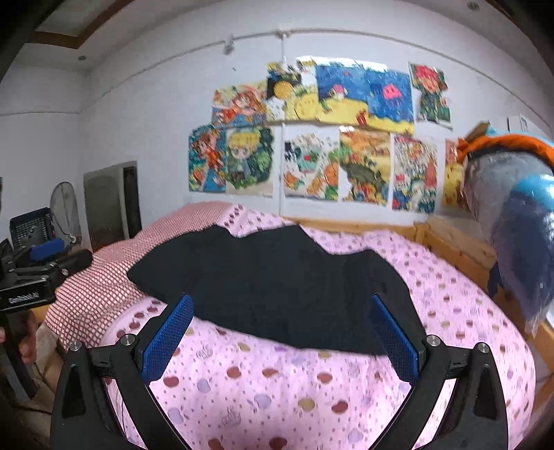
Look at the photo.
[request] How much distance separates the camera from the point at [313, 346]? Answer in a sentence.
[reply] The point at [313, 346] has a depth from the camera of 0.259 meters.
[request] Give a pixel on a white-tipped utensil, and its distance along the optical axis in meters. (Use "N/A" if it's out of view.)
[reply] N/A
[request] If I'm looking through this camera, how far away is the black garment at [277, 280]? Answer in a sentence. (Use "N/A" if it's out of view.)
[reply] From the viewpoint of this photo, the black garment at [277, 280] is 0.296 meters away.
